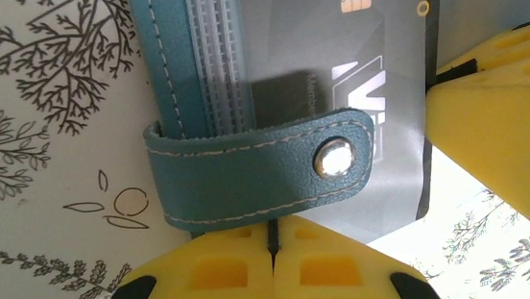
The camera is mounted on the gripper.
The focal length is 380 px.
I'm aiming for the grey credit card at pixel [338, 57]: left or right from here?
Right

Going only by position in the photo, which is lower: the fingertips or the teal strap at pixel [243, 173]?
The fingertips

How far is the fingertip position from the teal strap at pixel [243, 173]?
2.8cm

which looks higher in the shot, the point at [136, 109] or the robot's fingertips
The point at [136, 109]

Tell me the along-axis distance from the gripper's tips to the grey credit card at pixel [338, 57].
1.3cm

